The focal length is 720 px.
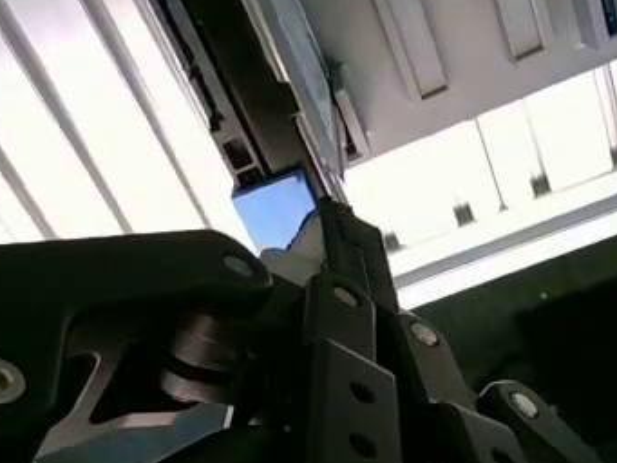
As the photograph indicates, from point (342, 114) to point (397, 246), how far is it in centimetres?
10.0

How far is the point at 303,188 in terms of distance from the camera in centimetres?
19.0

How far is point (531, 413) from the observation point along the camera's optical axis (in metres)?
0.116

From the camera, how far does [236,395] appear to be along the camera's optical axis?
0.360 feet

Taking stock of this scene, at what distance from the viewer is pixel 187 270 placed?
0.346ft

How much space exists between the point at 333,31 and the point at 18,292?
25.6 centimetres

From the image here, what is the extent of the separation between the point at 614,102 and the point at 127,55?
0.227 m

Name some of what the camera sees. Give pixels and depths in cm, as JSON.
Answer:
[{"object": "disk", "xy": [239, 49], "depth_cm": 17.9}]

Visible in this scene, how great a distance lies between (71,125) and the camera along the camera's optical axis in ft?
1.129

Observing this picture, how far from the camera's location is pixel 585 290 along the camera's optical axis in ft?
4.275

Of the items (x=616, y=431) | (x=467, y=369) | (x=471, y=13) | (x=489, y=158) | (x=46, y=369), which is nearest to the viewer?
(x=46, y=369)

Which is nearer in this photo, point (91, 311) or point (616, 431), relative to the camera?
point (91, 311)

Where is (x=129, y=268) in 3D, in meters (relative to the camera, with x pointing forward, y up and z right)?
(0.099, -0.005, -0.025)

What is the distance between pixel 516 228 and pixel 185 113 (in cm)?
17.6

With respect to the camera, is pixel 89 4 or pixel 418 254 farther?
pixel 418 254

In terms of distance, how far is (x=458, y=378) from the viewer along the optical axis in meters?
0.118

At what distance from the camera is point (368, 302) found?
12.3 cm

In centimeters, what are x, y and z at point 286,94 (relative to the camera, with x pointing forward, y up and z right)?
(18.4, 3.4, -0.6)
